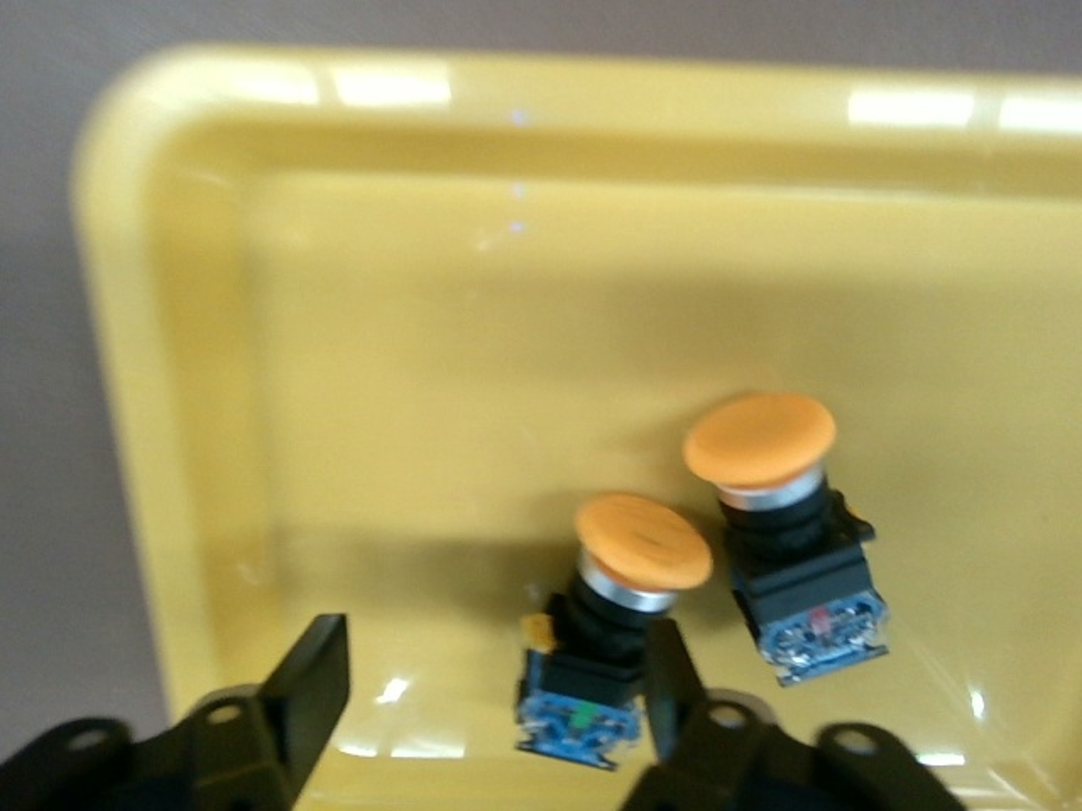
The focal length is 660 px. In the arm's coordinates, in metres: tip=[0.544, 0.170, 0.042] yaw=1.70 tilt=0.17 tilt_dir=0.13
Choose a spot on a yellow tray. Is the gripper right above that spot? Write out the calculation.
Yellow tray: at (423, 299)
Going straight down, the gripper lands at: (509, 556)
Error right in the picture ≈ -0.021 m
Error up in the picture ≈ 0.081 m
Picture right, in the arm's axes = (cos(yaw), sin(yaw)) = (cos(1.70), sin(1.70)) = (-0.129, 0.992)
Picture up, in the arm's axes = (-sin(yaw), cos(yaw)) = (-0.992, -0.129)
Move = error right × picture right + error up × picture up = -0.021 × (-0.129, 0.992) + 0.081 × (-0.992, -0.129) = (-0.078, -0.031) m
New position = tip + move = (0.544, 0.170) + (-0.078, -0.031) = (0.466, 0.139) m
Distance to move = √((-0.078)² + (-0.031)²) = 0.084 m
Lined up (within 0.02 m)? 0.084 ≥ 0.02, so no
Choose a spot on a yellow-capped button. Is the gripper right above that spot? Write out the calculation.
Yellow-capped button: at (756, 440)
Going straight down, the gripper lands at: (509, 556)
Error right in the picture ≈ 0.067 m
Error up in the picture ≈ 0.047 m
Picture right, in the arm's axes = (cos(yaw), sin(yaw)) = (cos(1.70), sin(1.70)) = (-0.129, 0.992)
Picture up, in the arm's axes = (-sin(yaw), cos(yaw)) = (-0.992, -0.129)
Move = error right × picture right + error up × picture up = 0.067 × (-0.129, 0.992) + 0.047 × (-0.992, -0.129) = (-0.055, 0.060) m
New position = tip + move = (0.544, 0.170) + (-0.055, 0.060) = (0.489, 0.230) m
Distance to move = √((-0.055)² + 0.060²) = 0.081 m
Lined up (within 0.02 m)? 0.081 ≥ 0.02, so no
